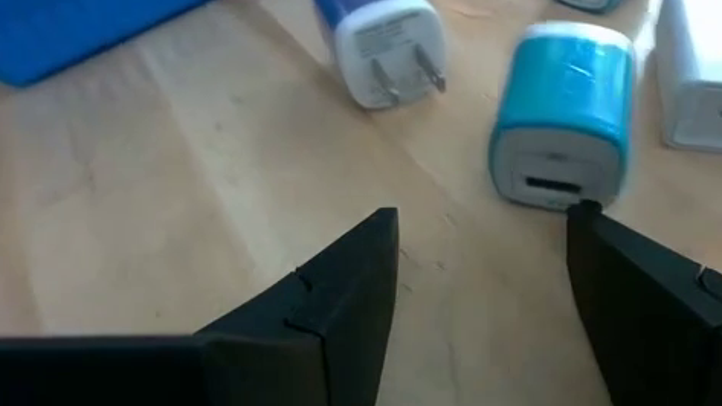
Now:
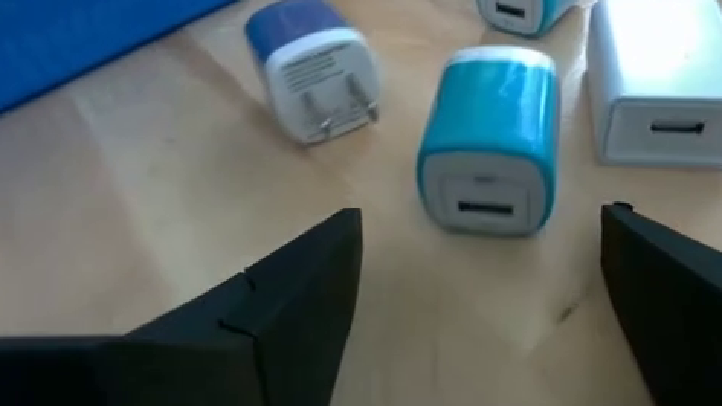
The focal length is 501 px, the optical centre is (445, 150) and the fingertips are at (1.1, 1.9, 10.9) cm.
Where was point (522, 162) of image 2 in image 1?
[597, 142]
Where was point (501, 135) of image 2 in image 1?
[577, 114]
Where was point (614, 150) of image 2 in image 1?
[683, 134]
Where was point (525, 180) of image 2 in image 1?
[598, 161]
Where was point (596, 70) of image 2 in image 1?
[666, 51]
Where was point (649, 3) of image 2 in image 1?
out of view
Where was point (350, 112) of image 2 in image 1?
[416, 81]
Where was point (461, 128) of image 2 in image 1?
[537, 106]
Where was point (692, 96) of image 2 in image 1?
out of view
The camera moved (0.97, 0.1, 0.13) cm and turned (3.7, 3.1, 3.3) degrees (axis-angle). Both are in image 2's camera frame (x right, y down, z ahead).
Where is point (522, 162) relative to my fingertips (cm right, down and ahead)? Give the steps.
Match in image 1: (597, 142)
Lens distortion: small
Corrected for the turn = (597, 142) rotated by (-3.7, -3.1, -3.3) degrees = (568, 166)
Parallax in x = 568 − 522 = 46 px
Pixels from centre = 568 − 445 = 123 px
Depth = (focal length × move right − pixels from centre × move ahead) ÷ parallax = (501 × 0.97 − 123 × 0.13) ÷ 46 = (485.97 − 15.99) ÷ 46 = 469.98 ÷ 46 = 10.2 cm
Right of the camera = (x − centre x) × depth ÷ focal length = (522 − 445) × 10.2 ÷ 501 = 1.6 cm
Down from the camera = (y − centre y) × depth ÷ focal length = (162 − 150) × 10.2 ÷ 501 = 0.2 cm
From the fingertips = (right, down, depth) − fingertips = (1.6, 0.2, 10.2) − (1.1, 1.9, 10.9) = (0.5, -1.7, -0.7) cm
Between the fingers? maybe
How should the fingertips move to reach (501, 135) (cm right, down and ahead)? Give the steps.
Match in image 1: (577, 114)
Lens distortion: small
Corrected for the turn = (577, 114) rotated by (-3.7, -3.1, -3.3) degrees = (547, 140)
Parallax in x = 547 − 501 = 46 px
Pixels from centre = 547 − 445 = 102 px
Depth = (focal length × move right − pixels from centre × move ahead) ÷ parallax = (501 × 0.97 − 102 × 0.13) ÷ 46 = (485.97 − 13.26) ÷ 46 = 472.71 ÷ 46 = 10.3 cm
Right of the camera = (x − centre x) × depth ÷ focal length = (501 − 445) × 10.3 ÷ 501 = 1.2 cm
Down from the camera = (y − centre y) × depth ÷ focal length = (135 − 150) × 10.3 ÷ 501 = -0.3 cm
From the fingertips = (right, down, depth) − fingertips = (1.2, -0.3, 10.3) − (1.1, 1.9, 10.9) = (0.1, -2.2, -0.6) cm
Between the fingers? no
